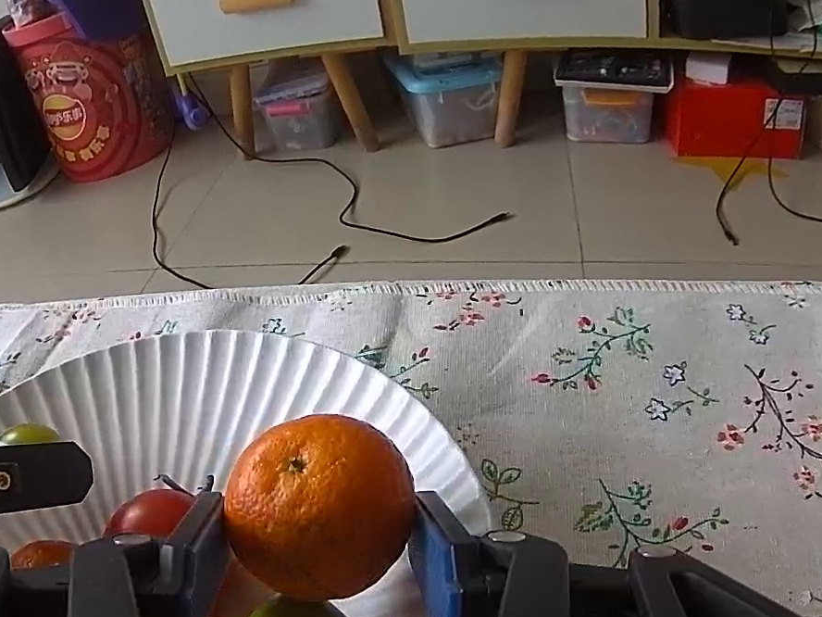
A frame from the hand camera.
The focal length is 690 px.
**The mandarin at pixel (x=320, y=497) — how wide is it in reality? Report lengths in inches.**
1.4 in.

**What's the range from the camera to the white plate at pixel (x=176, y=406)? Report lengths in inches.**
9.1 in.

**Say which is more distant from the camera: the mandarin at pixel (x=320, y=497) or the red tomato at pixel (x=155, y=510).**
The red tomato.

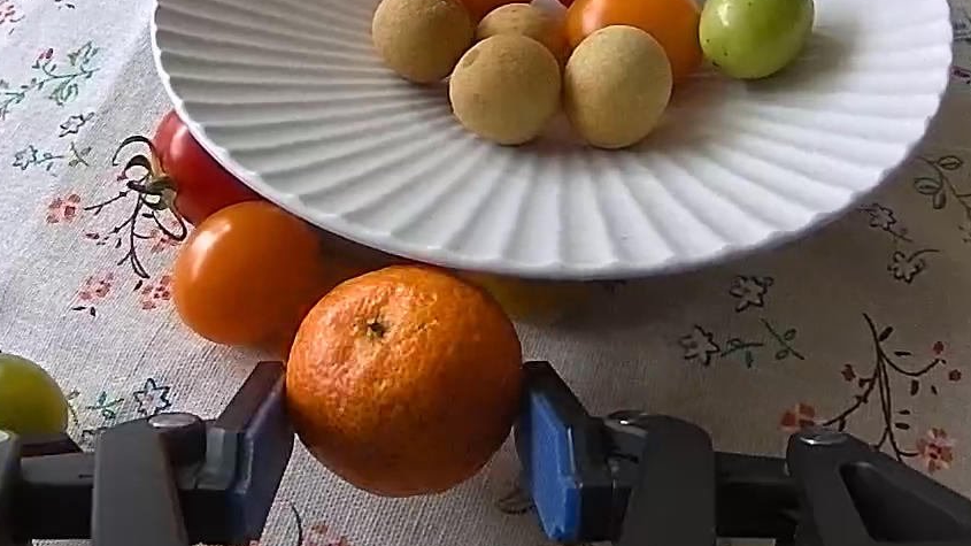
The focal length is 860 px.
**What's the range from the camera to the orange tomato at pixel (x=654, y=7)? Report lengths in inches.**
8.0 in.

